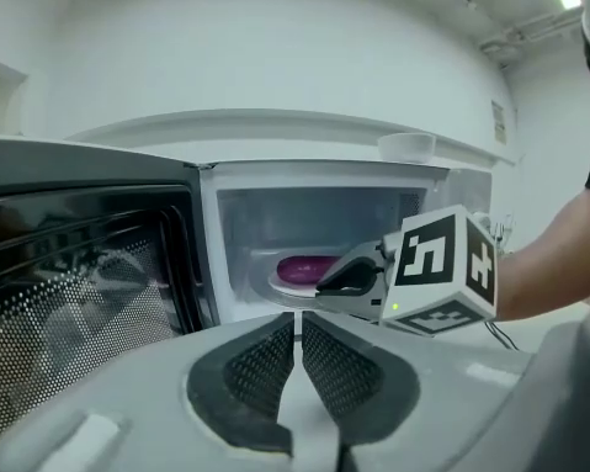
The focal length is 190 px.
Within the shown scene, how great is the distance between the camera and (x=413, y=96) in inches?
44.13

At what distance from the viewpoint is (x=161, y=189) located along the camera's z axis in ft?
0.416

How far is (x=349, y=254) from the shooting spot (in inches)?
9.51

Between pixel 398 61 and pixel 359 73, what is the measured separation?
18.32 inches

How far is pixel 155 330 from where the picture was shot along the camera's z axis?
0.130m

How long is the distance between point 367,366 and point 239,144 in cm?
134.8

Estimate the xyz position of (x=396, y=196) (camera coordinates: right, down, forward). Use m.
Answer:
(0.181, -0.069, 0.303)

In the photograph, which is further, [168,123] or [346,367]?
[168,123]

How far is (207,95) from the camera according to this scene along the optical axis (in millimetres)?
916

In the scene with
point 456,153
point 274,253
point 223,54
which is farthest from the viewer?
point 456,153

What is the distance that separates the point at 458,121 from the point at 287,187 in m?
2.193

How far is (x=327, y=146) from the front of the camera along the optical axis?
1.252 m

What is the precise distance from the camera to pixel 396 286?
13.2 cm

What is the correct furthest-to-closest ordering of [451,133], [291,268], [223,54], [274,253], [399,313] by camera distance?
1. [451,133]
2. [223,54]
3. [274,253]
4. [291,268]
5. [399,313]

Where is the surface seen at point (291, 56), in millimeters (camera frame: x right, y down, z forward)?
(-35, -1191, 920)

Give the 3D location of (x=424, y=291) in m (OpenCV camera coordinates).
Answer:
(0.086, 0.038, 0.107)

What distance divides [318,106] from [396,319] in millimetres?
1296

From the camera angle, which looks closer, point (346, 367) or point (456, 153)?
point (346, 367)

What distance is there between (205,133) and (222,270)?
124.6 cm

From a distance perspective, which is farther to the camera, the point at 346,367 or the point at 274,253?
the point at 274,253

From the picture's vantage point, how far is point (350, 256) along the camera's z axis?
237mm

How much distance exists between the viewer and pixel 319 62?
3.142ft

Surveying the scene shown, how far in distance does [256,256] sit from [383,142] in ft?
1.283
